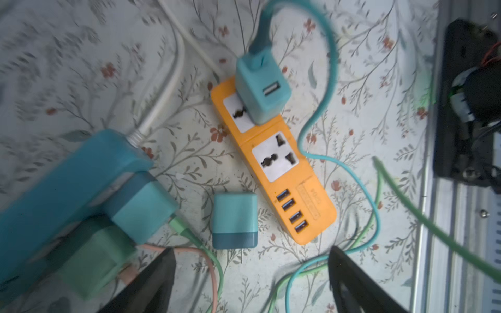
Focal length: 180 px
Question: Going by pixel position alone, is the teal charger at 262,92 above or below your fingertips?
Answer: Above

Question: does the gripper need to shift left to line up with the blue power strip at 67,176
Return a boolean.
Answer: True

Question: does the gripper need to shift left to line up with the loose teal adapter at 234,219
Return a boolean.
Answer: True

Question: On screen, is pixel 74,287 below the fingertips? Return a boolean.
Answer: True

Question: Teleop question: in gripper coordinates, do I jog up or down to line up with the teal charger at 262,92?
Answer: Up

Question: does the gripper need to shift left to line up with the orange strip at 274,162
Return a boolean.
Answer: False

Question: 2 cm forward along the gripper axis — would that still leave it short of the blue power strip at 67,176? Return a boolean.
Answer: True

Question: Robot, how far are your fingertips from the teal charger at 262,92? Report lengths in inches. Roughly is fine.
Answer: Around 4 in

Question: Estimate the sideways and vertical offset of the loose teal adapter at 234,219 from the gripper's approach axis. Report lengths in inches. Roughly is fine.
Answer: Left: 1 in and down: 1 in

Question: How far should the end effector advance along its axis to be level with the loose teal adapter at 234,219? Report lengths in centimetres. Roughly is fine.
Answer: Around 5 cm

